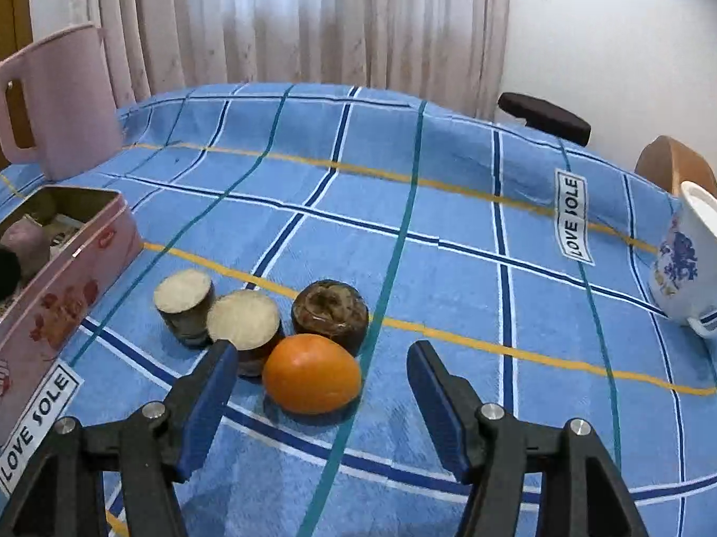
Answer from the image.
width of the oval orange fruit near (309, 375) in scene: 0.04 metres
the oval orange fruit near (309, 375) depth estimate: 0.12 metres
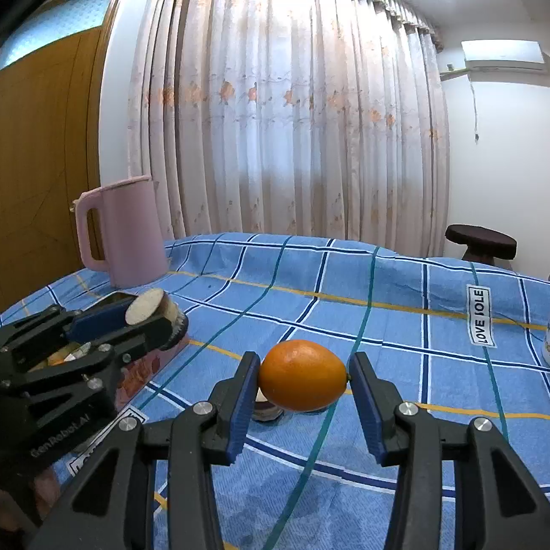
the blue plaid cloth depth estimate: 0.39 metres
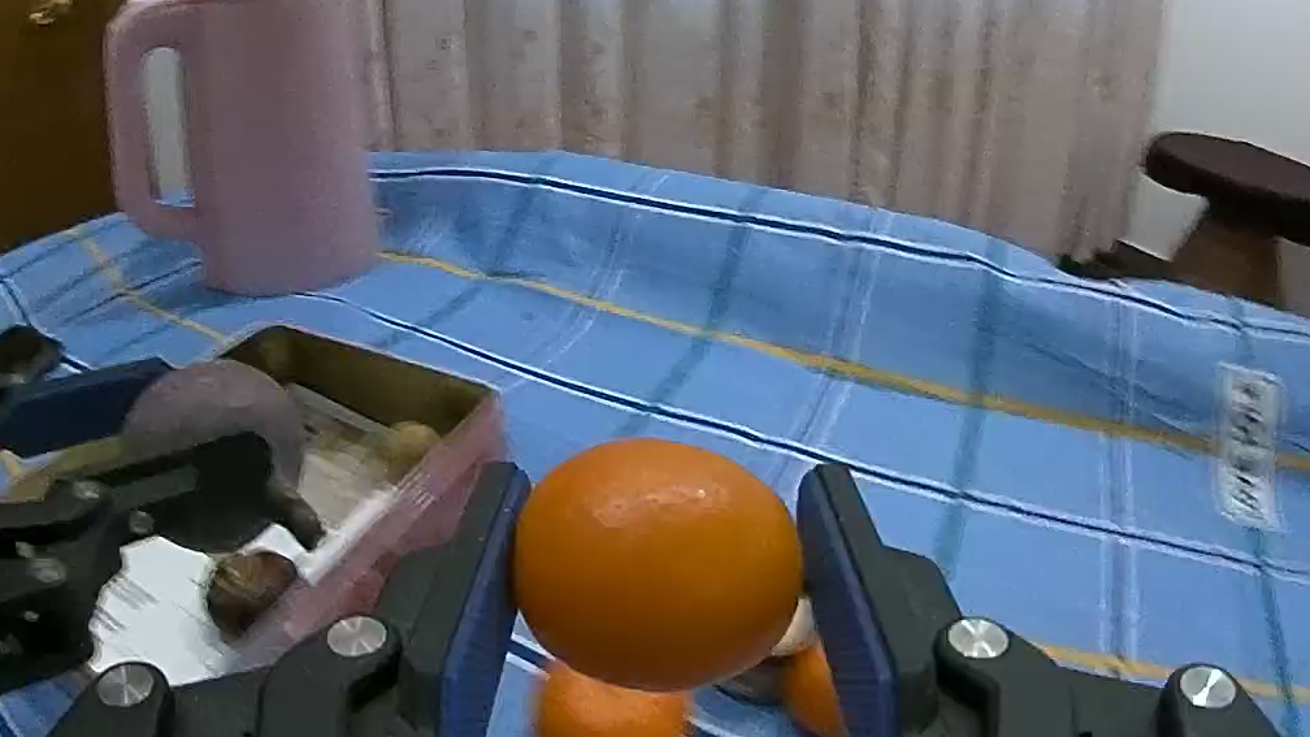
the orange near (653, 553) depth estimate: 0.09 metres
